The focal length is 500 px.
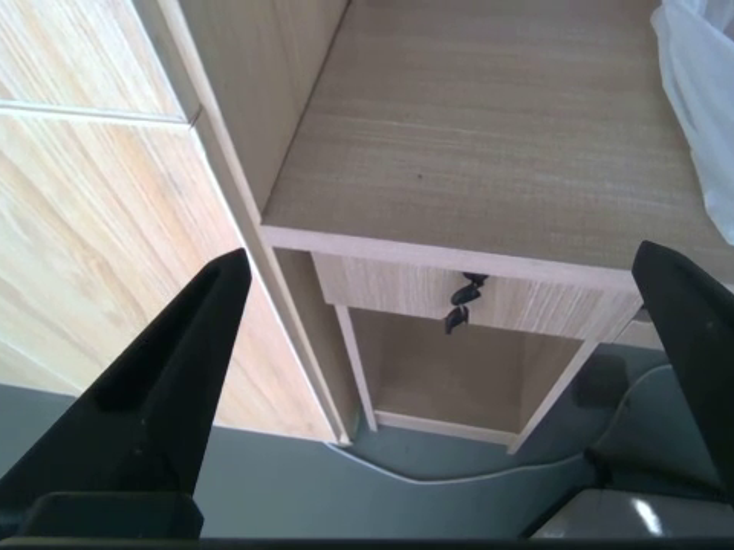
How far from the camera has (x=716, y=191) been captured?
0.345 metres

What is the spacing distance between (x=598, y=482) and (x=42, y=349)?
918 millimetres

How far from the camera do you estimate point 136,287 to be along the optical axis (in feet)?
1.599

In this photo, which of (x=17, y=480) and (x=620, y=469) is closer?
(x=17, y=480)

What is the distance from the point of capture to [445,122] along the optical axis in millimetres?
435

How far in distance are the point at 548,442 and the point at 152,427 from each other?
38.17 inches

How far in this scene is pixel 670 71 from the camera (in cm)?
40.7

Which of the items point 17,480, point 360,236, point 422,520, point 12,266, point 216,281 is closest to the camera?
point 17,480

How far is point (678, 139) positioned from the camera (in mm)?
410

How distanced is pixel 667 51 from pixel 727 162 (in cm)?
13.7

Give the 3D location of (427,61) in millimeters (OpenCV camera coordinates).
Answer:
(58, -203, 483)

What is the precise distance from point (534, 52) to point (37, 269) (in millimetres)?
517

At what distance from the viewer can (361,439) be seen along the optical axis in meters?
0.961

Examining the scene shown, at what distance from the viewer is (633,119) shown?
42.6 cm

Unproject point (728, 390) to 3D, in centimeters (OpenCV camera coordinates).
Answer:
(6.7, 2.1, 9.0)

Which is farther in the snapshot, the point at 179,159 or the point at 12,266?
the point at 12,266

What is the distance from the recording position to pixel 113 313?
548 millimetres

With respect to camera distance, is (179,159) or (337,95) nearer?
(179,159)

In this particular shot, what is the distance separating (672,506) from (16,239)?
102.7 cm

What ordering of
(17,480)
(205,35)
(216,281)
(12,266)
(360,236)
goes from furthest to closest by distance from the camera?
(12,266) → (360,236) → (205,35) → (216,281) → (17,480)

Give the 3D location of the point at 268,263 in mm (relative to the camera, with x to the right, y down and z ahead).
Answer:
(-83, -9, 432)

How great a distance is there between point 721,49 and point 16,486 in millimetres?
418

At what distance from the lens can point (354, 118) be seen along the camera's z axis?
0.442 metres
